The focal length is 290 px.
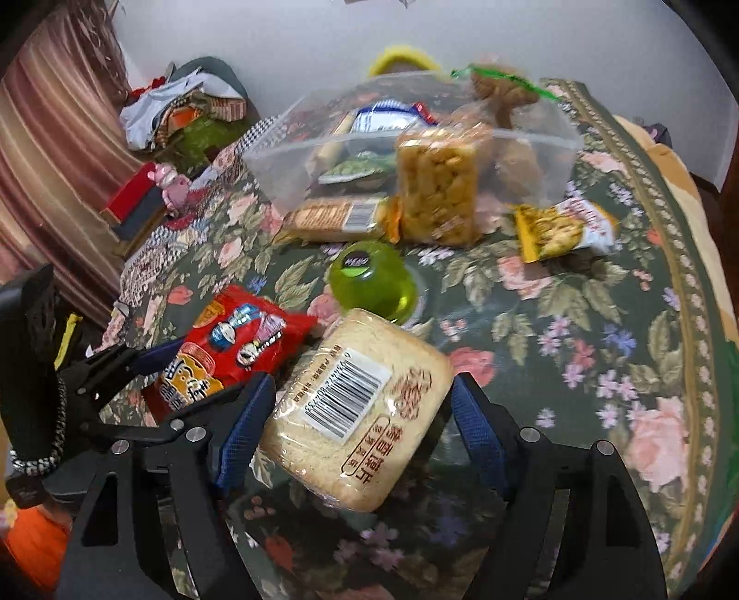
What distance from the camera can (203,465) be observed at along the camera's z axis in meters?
0.059

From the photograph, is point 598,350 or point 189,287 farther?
point 189,287

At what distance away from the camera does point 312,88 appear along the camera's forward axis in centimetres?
117.7

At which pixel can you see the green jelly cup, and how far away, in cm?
(374, 281), 14.1 cm

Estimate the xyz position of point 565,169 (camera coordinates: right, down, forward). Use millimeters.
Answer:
(132, -89, 134)

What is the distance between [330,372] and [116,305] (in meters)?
0.918

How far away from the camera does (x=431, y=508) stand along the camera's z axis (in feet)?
0.310

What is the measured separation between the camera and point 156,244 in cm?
71.3

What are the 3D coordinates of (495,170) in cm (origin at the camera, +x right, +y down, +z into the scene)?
(8.9, -8.9, 15.8)

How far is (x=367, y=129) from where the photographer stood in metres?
0.226

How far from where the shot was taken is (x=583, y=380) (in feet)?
0.369

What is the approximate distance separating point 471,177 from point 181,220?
0.964 meters

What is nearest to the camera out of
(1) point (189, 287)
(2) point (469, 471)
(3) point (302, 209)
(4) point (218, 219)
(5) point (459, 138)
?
(2) point (469, 471)

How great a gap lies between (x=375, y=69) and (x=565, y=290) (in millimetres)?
1430

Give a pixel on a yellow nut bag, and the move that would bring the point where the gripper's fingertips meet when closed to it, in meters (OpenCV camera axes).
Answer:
[563,228], offset (0.114, -0.081, -0.001)

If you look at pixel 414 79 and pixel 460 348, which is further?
pixel 414 79

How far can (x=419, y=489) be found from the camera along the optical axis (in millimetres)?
103

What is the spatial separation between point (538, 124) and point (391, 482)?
0.948ft

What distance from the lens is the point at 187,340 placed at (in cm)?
16.1

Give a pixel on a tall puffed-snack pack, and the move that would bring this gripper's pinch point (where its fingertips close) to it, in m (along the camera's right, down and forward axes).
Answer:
[437, 184], offset (0.042, -0.106, 0.020)
